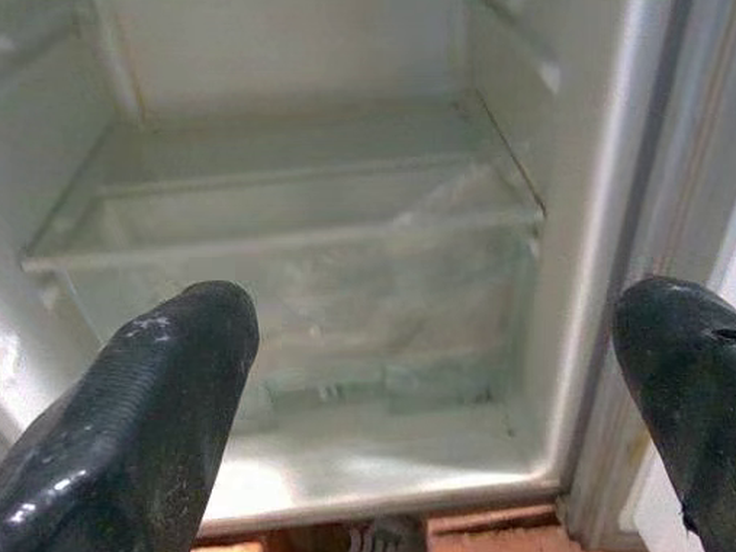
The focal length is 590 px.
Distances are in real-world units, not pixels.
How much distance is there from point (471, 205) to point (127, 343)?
38.4 cm

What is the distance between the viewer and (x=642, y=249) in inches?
12.03

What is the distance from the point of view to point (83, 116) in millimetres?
550

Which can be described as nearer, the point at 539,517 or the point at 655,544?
the point at 655,544

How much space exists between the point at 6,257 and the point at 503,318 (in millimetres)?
385

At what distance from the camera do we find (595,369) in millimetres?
393

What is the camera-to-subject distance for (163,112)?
641 mm

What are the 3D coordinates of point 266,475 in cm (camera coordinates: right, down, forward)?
(-9.3, 18.3, 54.4)

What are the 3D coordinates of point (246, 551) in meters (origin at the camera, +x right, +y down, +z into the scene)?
(-0.111, 0.252, 0.542)

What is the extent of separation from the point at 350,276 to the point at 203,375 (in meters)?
0.393

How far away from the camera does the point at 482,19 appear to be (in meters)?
0.528

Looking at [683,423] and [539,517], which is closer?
[683,423]

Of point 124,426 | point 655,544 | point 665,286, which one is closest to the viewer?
point 124,426

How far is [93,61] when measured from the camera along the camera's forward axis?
57.7cm

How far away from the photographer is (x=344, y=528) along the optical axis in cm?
75.8

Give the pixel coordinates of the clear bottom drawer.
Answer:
(296, 265)

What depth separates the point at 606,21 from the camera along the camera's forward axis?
0.958 ft

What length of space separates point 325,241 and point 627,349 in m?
0.363
